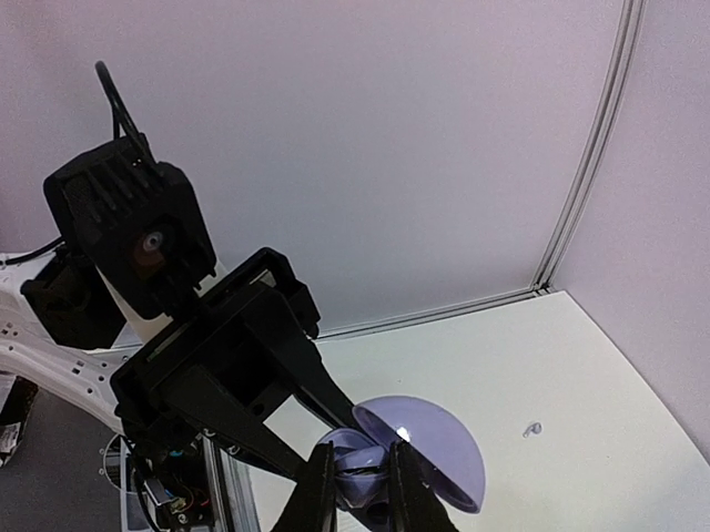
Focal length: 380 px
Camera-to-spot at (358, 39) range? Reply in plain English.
The spot at (358, 39) sits about 391 mm away.
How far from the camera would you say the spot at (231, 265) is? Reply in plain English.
Maybe 528 mm.
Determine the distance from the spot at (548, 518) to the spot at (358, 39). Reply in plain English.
Looks like 642 mm.
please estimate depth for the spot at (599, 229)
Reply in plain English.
I'd estimate 646 mm.
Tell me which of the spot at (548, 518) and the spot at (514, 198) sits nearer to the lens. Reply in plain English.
the spot at (548, 518)
